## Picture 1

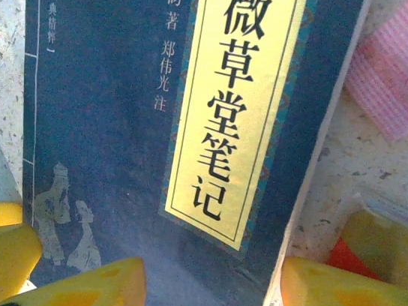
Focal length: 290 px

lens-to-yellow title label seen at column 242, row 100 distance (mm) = 80
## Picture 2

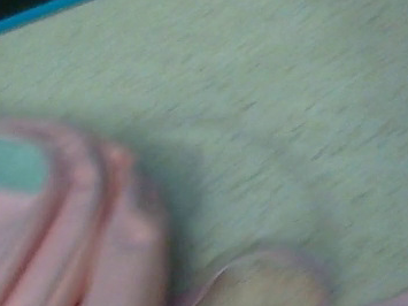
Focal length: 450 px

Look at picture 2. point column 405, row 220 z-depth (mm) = 239
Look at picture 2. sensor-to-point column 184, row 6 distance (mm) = 403
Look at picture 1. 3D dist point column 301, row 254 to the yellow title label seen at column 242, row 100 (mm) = 54
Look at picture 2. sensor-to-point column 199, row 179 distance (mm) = 298
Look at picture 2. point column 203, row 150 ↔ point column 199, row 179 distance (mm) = 22
